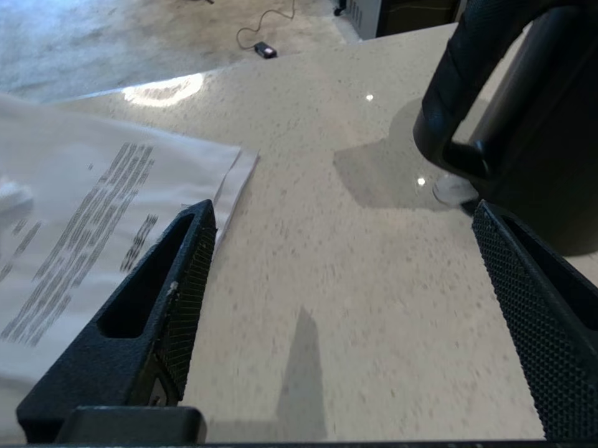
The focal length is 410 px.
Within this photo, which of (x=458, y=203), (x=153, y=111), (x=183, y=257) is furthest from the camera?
(x=153, y=111)

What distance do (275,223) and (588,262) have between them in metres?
0.234

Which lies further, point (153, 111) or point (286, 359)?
point (153, 111)

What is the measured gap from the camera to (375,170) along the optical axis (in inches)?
13.41

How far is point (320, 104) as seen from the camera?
0.386 m

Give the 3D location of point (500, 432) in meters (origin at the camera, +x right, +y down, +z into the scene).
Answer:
(0.116, 0.120, 0.226)

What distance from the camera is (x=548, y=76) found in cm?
21.5

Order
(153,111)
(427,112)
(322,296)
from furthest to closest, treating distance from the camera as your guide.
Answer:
(153,111)
(322,296)
(427,112)

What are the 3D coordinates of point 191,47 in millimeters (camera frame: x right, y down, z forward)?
(-457, -753, 1739)

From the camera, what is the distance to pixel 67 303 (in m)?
0.267

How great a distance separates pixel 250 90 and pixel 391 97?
13.7cm

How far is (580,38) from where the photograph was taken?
194 mm

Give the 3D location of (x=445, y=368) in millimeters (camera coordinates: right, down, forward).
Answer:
(92, 90, 247)

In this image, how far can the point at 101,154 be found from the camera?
35.0 cm

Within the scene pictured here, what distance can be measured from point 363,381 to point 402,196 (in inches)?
5.93

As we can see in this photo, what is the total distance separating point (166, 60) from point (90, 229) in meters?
1.599

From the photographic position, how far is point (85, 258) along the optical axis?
28.9 cm

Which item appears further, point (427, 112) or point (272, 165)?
point (272, 165)

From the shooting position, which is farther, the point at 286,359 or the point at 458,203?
the point at 458,203

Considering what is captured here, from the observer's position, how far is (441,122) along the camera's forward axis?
0.757 ft

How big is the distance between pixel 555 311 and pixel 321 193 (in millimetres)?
248

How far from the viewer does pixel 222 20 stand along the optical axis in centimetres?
184.4

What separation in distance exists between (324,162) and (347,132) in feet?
0.133
